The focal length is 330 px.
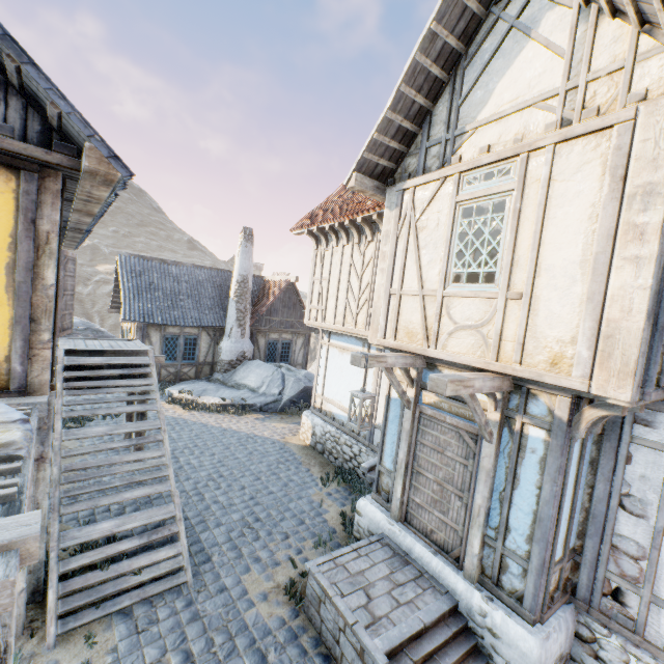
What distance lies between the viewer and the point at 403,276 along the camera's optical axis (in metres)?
5.92

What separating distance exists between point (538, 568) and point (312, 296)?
8.37m

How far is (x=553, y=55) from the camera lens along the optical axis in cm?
431

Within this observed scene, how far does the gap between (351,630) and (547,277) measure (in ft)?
16.2

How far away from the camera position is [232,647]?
438cm

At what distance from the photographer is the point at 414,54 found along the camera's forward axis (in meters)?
5.16

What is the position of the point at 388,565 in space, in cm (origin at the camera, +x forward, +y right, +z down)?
(514, 88, 362)

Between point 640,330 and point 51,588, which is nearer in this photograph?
point 640,330

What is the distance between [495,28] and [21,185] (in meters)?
6.87

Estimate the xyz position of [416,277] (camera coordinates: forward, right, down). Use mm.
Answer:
(5699, 1452, -935)

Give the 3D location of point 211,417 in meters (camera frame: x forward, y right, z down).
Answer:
(12.52, -4.56, 3.23)

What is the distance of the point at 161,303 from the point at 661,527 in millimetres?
17085

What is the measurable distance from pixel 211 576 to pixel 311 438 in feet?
18.6

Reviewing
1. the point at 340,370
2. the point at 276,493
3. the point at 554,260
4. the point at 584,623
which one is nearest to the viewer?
the point at 554,260

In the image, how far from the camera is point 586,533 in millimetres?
4445

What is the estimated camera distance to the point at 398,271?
605 centimetres

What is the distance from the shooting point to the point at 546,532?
402 cm

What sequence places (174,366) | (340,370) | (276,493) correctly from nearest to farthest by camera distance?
(276,493) < (340,370) < (174,366)

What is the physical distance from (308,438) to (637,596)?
8.37 m

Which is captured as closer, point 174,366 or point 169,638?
point 169,638

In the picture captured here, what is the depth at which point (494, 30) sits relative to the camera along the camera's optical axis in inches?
197

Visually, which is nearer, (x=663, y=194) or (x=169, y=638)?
(x=663, y=194)

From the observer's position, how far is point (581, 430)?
3.89 m
